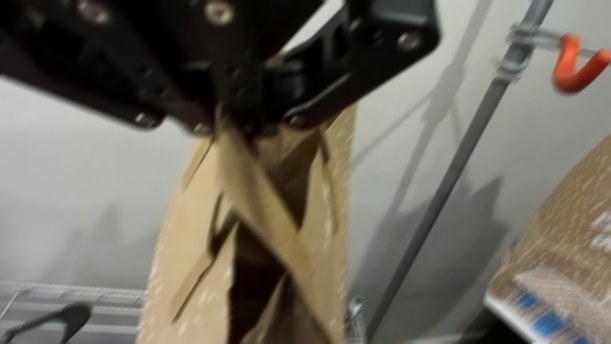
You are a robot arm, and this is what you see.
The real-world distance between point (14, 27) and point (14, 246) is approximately 96 cm.
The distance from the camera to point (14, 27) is 9 cm.
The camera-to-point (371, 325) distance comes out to 116 cm.
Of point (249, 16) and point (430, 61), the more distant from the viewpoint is point (430, 61).
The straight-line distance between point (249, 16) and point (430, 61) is 76 cm.
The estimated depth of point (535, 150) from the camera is 100 cm.
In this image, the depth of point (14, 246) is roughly 81 cm.
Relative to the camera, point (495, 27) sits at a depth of 73 cm.
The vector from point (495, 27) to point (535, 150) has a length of 44 cm.
